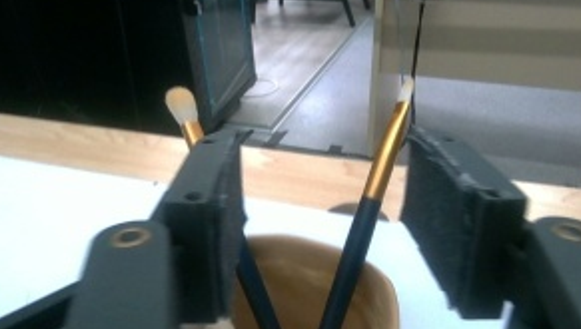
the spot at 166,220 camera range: 3 inches
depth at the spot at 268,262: 7 inches
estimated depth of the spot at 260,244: 6 inches
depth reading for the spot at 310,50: 106 inches
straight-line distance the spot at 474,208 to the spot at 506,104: 84 inches
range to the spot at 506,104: 77 inches
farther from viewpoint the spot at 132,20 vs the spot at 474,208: the spot at 132,20
